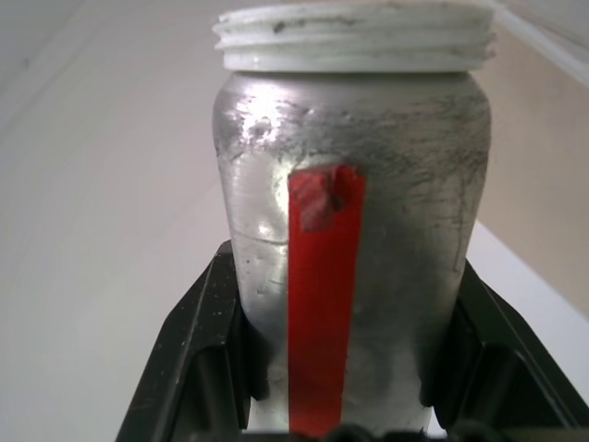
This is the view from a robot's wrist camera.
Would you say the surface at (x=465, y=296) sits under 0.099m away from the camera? yes
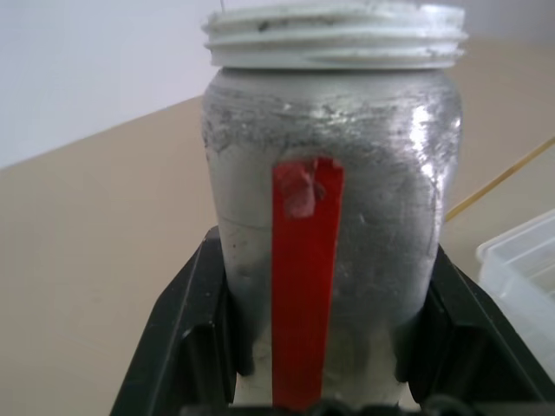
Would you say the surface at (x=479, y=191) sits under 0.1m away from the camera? no
